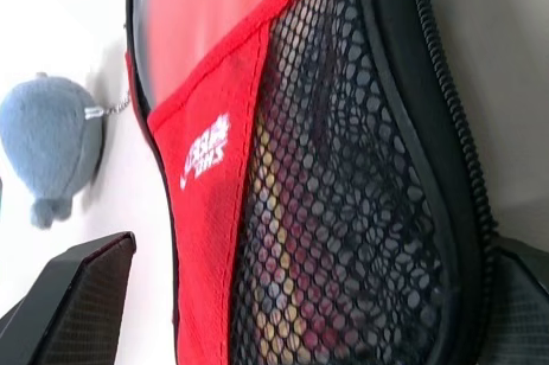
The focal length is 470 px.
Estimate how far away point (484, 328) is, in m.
0.081
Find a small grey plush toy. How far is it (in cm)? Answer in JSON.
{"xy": [50, 121], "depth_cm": 32.3}
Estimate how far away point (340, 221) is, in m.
0.099
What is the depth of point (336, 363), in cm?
9.2
